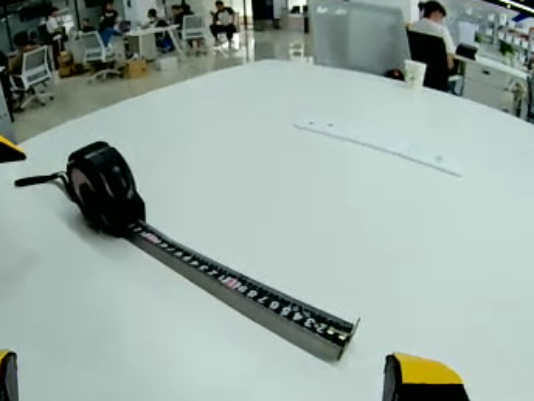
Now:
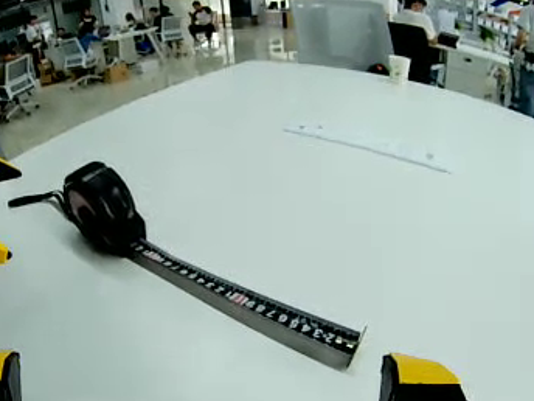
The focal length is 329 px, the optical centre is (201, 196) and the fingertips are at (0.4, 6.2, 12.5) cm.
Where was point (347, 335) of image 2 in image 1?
[340, 326]
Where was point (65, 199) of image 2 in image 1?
[69, 179]
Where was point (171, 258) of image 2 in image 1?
[167, 240]
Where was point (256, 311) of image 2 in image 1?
[248, 296]
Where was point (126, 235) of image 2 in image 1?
[125, 216]
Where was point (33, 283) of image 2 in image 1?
[32, 261]
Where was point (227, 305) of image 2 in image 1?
[220, 289]
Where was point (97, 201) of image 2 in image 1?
[97, 178]
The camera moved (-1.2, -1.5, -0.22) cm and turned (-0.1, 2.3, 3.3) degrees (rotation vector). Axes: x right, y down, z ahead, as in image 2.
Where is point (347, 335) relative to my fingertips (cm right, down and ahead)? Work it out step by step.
Match in image 1: (340, 326)
Lens distortion: too large to triangulate
Estimated depth ≈ 20.2 cm
Right of the camera ≈ 10.3 cm
Down from the camera ≈ 9.8 cm
Offset = (right, down, depth) - fingertips = (10.3, 9.8, 20.2) - (0.4, 6.2, 12.5) = (9.9, 3.6, 7.7) cm
Would closing now pinch that exact spot? no
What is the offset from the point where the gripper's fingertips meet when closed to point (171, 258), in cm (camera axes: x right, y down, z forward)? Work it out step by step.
Match in image 1: (167, 240)
Lens distortion: small
Without the rotation = (167, 240) rotated by (0.1, -2.3, -3.3) degrees = (156, 242)
Parallax in y = 242 - 258 = -16 px
Pixels from centre = 242 - 196 = 46 px
Depth = (focal length * move down - pixels from centre * move ahead) / parallax = (329 * (-1.5) - 46 * (-0.22)) / (-16) = (-493.5 - (-10.12)) / (-16) = -483.38 / (-16) = 30.2 cm
Right of the camera = (x - centre x) * depth / focal length = (171 - 201) * 30.2 / 329 = -2.8 cm
Down from the camera = (y - centre y) * depth / focal length = (258 - 196) * 30.2 / 329 = 5.7 cm
Offset = (right, down, depth) - fingertips = (-2.8, 5.7, 30.2) - (0.4, 6.2, 12.5) = (-3.2, -0.5, 17.7) cm
Would closing now pinch that exact spot? no
